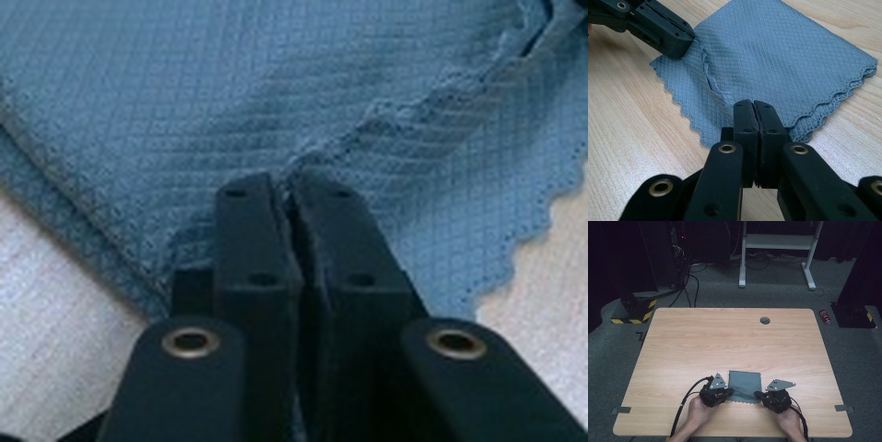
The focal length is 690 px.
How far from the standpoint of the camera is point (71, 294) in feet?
0.365

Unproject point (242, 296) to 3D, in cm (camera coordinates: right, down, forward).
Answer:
(-0.6, 0.8, 7.5)

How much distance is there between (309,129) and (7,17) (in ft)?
0.176

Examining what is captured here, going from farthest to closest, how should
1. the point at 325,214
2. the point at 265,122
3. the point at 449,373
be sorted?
the point at 265,122 → the point at 325,214 → the point at 449,373

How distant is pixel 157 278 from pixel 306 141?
35mm

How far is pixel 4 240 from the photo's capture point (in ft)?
0.375

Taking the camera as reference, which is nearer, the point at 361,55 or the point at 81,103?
the point at 81,103

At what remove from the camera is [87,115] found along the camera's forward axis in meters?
0.101

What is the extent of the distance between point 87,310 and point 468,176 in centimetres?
6.8

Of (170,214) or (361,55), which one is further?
(361,55)

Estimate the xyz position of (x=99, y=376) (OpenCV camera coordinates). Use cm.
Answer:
(-3.1, 2.4, 10.7)

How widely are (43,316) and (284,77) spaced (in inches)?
2.23

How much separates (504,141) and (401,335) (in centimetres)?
6.7

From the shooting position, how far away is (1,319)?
10.8 cm

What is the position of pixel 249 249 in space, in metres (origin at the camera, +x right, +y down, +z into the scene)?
(-0.006, 0.003, 0.082)

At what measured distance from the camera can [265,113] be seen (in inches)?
4.43

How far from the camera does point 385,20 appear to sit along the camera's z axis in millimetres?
137

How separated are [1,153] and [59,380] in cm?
3.8

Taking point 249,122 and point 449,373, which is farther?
point 249,122

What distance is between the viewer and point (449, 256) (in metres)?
0.110

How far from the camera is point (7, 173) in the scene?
112mm

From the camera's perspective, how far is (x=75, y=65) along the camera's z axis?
10.8 centimetres

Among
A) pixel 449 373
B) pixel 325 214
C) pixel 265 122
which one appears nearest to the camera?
pixel 449 373
